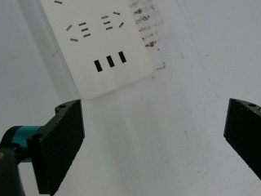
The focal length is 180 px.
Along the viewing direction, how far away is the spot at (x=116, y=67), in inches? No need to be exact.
I'd say 7 inches.
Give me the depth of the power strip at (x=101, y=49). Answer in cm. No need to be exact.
Estimated at 19 centimetres.
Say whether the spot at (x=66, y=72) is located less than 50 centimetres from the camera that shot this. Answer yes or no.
Yes.
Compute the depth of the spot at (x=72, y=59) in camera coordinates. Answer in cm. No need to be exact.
Approximately 18 centimetres.
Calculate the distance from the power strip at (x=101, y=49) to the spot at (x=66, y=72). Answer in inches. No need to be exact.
approx 2 inches
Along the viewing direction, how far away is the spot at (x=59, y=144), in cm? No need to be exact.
I'd say 8 centimetres.
